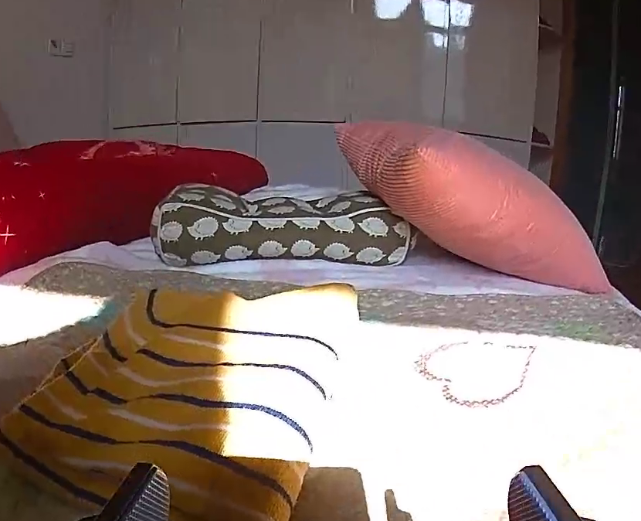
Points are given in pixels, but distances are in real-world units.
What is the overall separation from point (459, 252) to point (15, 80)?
184.3 centimetres

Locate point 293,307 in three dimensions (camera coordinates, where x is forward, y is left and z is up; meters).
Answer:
(0.391, 0.023, -0.038)

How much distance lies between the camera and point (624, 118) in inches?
103.06

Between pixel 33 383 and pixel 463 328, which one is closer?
pixel 33 383

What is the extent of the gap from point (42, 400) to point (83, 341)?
0.656 ft

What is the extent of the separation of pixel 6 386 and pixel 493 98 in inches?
84.30

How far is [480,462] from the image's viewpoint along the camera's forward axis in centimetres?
28.7

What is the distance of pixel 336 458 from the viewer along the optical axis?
0.292 metres

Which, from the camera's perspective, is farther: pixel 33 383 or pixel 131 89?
pixel 131 89

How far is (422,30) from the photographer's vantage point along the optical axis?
1.938 metres

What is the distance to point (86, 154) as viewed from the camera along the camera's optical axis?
1.147 metres

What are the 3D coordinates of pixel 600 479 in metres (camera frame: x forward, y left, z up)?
(0.260, -0.194, -0.144)

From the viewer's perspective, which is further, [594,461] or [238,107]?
[238,107]

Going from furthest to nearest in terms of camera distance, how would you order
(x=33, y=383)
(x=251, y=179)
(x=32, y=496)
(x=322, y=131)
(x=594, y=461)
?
(x=322, y=131), (x=251, y=179), (x=33, y=383), (x=594, y=461), (x=32, y=496)

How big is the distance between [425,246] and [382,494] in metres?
0.627

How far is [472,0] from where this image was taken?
72.95 inches

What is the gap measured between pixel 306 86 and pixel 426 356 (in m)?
1.899

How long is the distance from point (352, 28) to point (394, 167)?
165.5cm

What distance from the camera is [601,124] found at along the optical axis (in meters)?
2.697

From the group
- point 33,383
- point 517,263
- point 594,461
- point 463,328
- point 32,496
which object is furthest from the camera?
point 517,263

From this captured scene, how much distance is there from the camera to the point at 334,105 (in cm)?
210.3

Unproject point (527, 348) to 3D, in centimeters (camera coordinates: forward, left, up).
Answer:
(43.8, -20.7, -8.3)

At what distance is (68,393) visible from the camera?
0.888 feet
